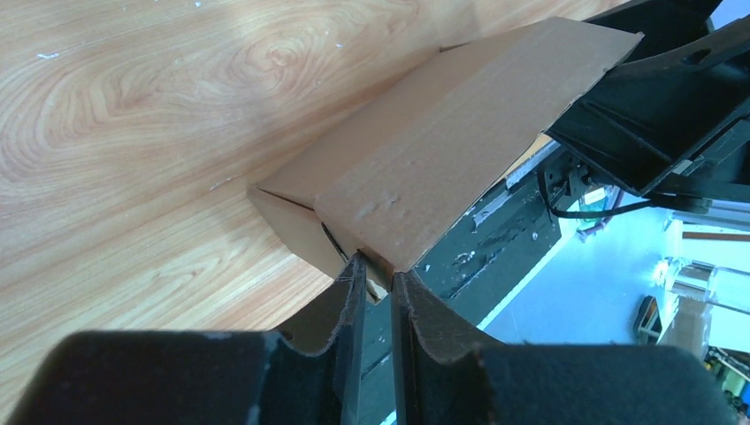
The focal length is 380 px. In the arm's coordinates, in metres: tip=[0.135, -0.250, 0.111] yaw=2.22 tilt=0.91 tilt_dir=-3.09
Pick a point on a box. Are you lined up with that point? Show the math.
Box: at (384, 181)
Where the gripper would land, going straight down: (276, 217)
Error right in the picture ≈ 0.004 m
Error up in the picture ≈ 0.031 m
Picture right, in the arm's axes = (cos(yaw), sin(yaw)) = (cos(2.22), sin(2.22)) = (-0.605, 0.797)
Picture up, in the arm's axes = (-sin(yaw), cos(yaw)) = (-0.797, -0.605)
Move = error right × picture right + error up × picture up = 0.004 × (-0.605, 0.797) + 0.031 × (-0.797, -0.605) = (-0.027, -0.016) m
Goal = tip + move = (0.135, -0.250) + (-0.027, -0.016) = (0.108, -0.266) m
Length of the move = √((-0.027)² + (-0.016)²) = 0.031 m
Lined up (within 0.02 m)? 0.031 ≥ 0.02, so no
